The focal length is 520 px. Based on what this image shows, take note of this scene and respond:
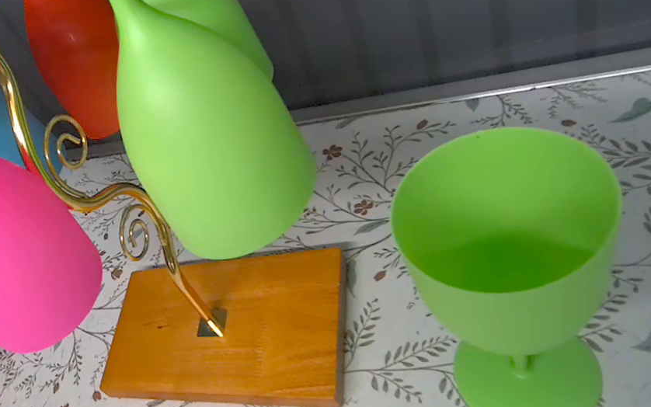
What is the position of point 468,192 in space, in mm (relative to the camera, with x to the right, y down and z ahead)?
(65, -5, 307)

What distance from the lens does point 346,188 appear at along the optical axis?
0.52 meters

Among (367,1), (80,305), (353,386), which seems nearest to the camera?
(80,305)

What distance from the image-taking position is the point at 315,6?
538mm

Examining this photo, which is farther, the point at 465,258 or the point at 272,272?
the point at 272,272

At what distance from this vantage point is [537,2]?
1.709 feet

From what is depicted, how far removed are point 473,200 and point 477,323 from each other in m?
0.07

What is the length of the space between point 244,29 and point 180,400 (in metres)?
0.29

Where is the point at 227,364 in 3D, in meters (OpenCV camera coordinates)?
(-0.078, 0.122, 0.417)

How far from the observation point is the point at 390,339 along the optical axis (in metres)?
0.42

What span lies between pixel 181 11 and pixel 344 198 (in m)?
0.26

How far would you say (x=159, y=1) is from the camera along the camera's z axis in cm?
28.2

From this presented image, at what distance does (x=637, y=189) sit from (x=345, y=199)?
0.19m

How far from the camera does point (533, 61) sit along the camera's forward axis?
56.7cm

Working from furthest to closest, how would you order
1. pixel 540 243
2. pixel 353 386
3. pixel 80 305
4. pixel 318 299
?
pixel 318 299 → pixel 353 386 → pixel 540 243 → pixel 80 305

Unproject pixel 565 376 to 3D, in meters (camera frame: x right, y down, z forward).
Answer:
(0.133, 0.098, 0.379)

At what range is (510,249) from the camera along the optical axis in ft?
1.08

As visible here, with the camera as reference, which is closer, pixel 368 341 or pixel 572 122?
pixel 368 341

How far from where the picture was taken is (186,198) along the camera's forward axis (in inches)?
9.33

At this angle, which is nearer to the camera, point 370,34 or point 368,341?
point 368,341

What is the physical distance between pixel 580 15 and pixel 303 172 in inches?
13.94

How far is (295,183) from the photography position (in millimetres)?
263

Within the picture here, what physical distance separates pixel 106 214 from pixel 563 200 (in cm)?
48.1
